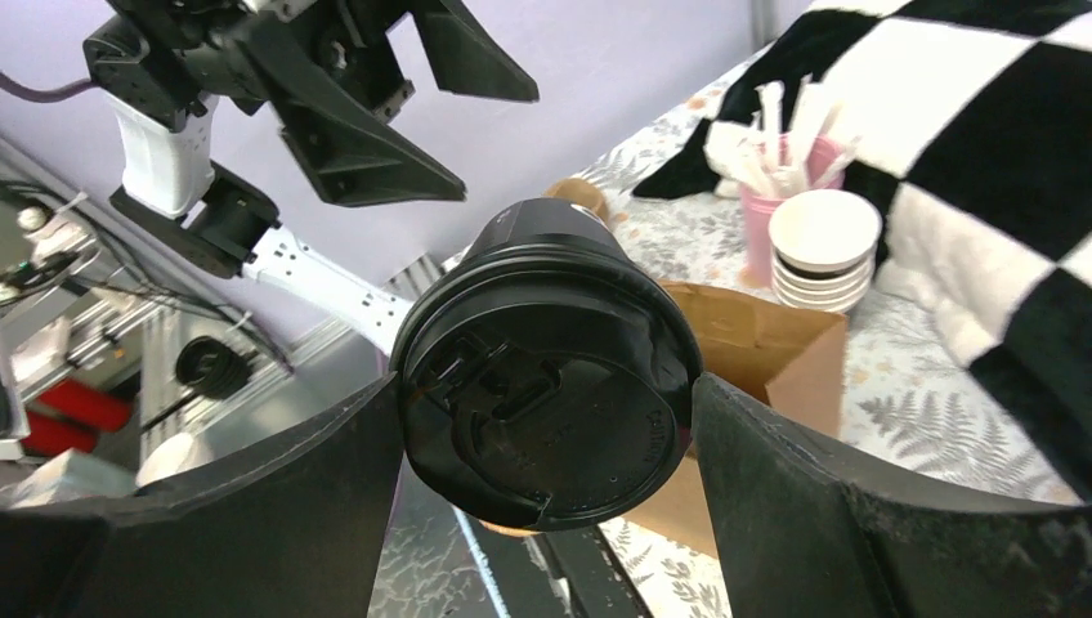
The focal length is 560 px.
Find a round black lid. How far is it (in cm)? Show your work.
Pixel: (547, 361)
Edge pixels: (402, 412), (699, 361)
Span in the image = √((699 − 402)² + (412 − 361)²) = 301 px
Real span ≈ 7.6 cm
Depth = focal length × real span ÷ span in the image = 560 × 7.6 ÷ 301 = 14.1 cm
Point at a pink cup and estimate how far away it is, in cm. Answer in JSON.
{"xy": [756, 215], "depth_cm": 60.5}
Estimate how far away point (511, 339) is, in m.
0.129
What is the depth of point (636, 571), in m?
0.562
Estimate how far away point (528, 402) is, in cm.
13.5
